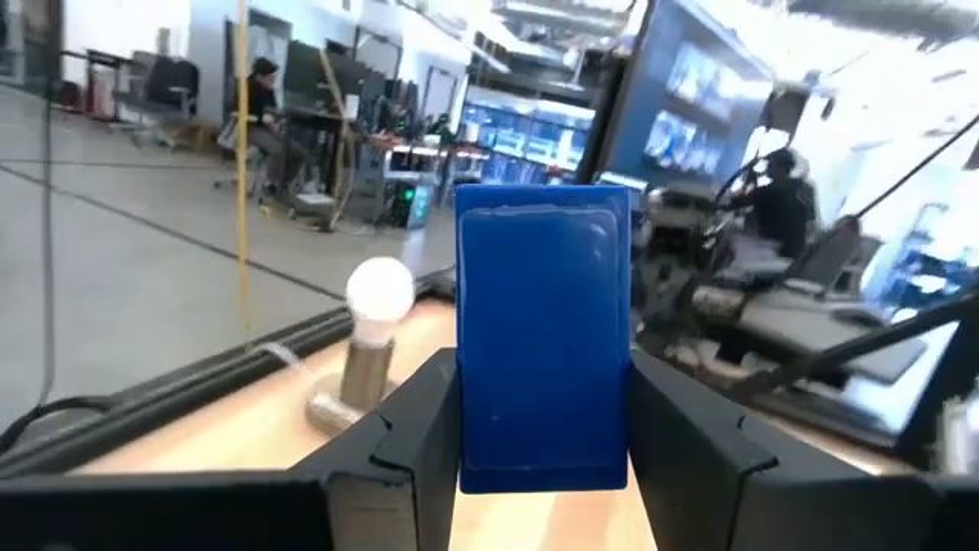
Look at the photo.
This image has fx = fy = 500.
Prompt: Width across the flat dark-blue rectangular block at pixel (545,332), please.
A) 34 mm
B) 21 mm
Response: A

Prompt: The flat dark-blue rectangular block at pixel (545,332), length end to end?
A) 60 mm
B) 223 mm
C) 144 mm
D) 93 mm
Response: A

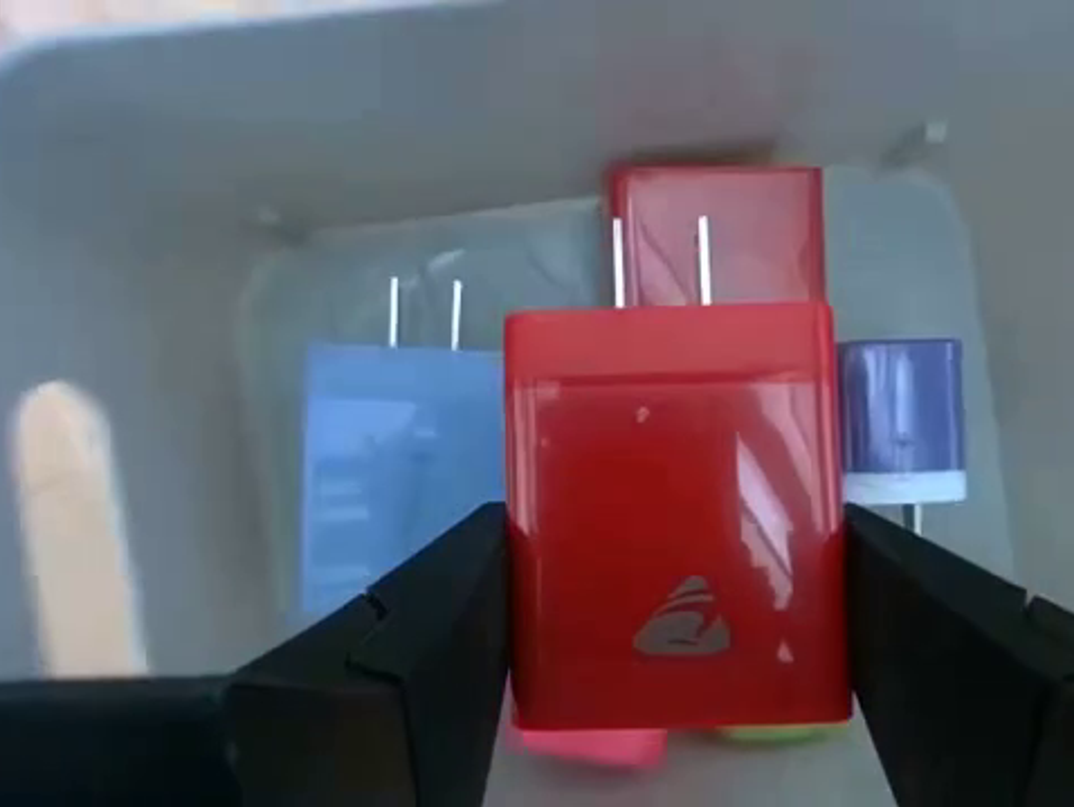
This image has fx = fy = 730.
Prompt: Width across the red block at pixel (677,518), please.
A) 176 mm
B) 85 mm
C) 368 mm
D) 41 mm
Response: D

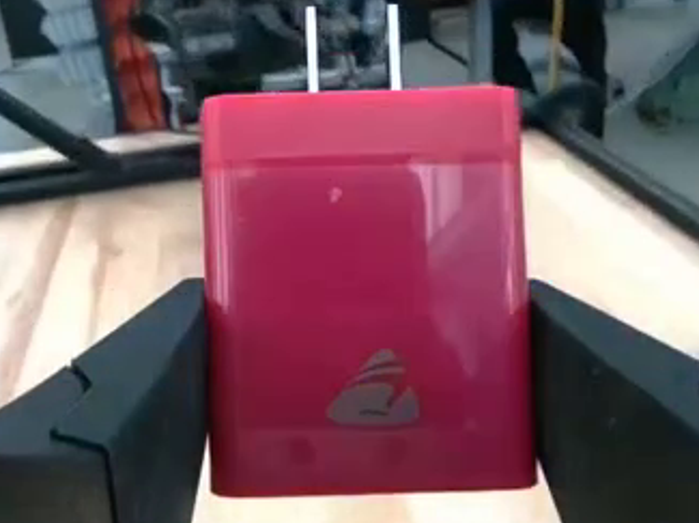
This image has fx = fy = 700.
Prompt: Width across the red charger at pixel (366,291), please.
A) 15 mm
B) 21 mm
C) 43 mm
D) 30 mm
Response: C

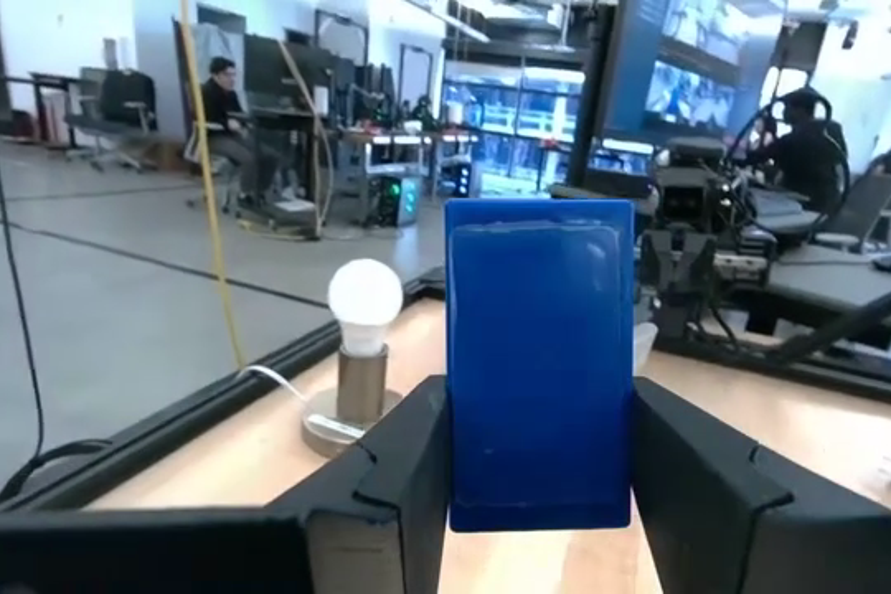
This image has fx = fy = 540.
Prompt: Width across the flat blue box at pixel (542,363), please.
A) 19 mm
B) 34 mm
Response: B

